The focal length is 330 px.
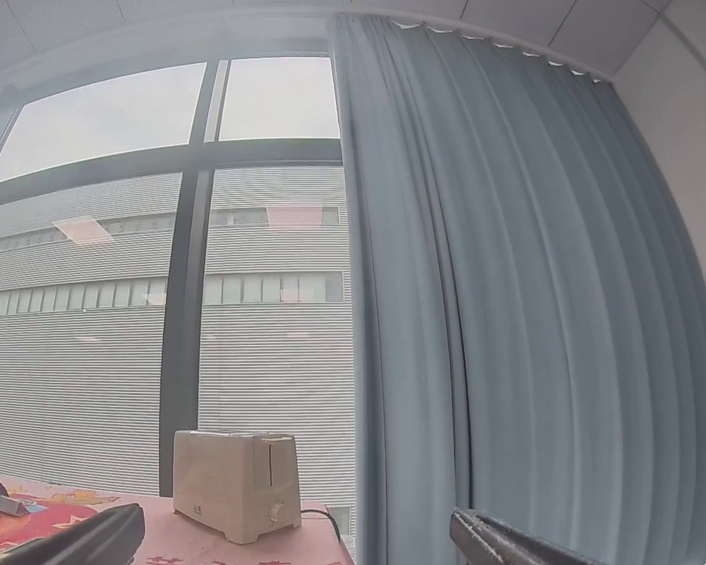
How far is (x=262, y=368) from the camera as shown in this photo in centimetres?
98.8

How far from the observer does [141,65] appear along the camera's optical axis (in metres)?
1.514

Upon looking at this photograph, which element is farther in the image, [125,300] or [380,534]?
[125,300]

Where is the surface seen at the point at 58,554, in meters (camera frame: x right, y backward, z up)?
(-0.068, -0.040, -0.061)

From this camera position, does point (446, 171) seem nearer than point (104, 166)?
Yes

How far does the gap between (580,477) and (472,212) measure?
34.35 inches

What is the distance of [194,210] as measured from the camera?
107.9 cm

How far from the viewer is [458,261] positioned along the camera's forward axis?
935mm

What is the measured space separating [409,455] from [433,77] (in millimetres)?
1342

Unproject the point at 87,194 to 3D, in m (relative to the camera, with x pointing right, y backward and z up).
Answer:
(-1.146, -1.188, 0.447)

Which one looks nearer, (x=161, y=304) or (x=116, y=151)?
(x=161, y=304)

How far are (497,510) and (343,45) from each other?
171.6 centimetres

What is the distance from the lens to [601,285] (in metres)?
0.982

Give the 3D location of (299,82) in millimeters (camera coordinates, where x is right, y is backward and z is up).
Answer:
(-225, -1491, 967)

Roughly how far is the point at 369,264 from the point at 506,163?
2.105 feet

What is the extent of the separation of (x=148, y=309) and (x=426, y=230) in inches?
37.64

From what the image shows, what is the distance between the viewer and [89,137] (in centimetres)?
131.3

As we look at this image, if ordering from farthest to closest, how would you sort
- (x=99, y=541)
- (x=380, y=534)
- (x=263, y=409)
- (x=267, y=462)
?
(x=263, y=409)
(x=380, y=534)
(x=267, y=462)
(x=99, y=541)

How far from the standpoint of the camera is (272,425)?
928 millimetres

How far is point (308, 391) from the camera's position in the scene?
973 mm

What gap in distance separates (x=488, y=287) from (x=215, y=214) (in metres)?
0.969

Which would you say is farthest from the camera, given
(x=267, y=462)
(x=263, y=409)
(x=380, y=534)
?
(x=263, y=409)

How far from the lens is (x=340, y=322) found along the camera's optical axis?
1.062 meters
